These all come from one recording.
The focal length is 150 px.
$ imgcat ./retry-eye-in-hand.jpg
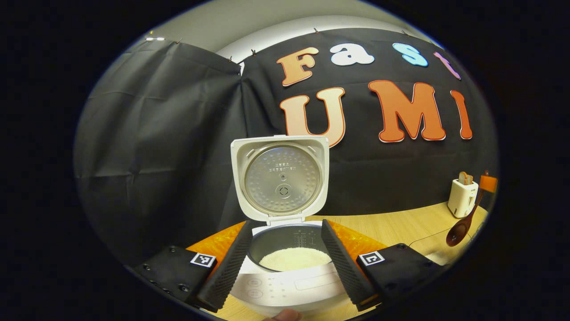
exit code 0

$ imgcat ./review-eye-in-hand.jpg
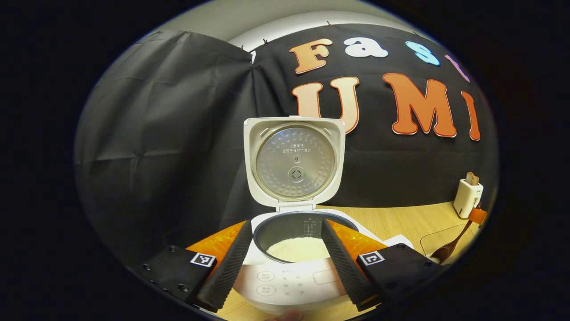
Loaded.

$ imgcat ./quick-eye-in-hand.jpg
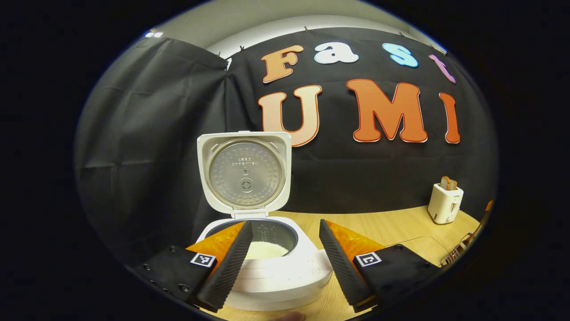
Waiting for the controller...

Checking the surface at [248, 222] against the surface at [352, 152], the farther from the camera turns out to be the surface at [352, 152].
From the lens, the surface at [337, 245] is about 9 cm away.
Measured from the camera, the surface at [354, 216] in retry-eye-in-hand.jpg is 62 cm away.
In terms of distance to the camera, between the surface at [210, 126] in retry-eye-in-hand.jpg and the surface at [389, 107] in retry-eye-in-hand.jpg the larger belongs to the surface at [210, 126] in retry-eye-in-hand.jpg.
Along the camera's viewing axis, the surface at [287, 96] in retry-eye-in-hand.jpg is 74 cm out.
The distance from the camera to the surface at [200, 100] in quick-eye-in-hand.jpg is 74 cm.
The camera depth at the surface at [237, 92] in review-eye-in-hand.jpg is 82 cm.
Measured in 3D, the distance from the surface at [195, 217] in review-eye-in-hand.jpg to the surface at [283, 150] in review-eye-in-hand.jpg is 59 cm.
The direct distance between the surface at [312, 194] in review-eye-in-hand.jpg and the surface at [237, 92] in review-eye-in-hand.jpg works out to 87 cm.
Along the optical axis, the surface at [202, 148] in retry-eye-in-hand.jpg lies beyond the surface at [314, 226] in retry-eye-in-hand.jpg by 32 cm.
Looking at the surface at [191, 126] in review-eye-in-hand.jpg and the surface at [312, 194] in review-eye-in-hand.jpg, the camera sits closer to the surface at [312, 194] in review-eye-in-hand.jpg.
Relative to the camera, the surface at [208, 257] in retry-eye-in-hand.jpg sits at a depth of 6 cm.
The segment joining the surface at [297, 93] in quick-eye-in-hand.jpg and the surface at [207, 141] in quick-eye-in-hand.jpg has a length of 52 cm.
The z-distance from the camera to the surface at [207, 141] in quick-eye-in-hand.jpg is 33 cm.
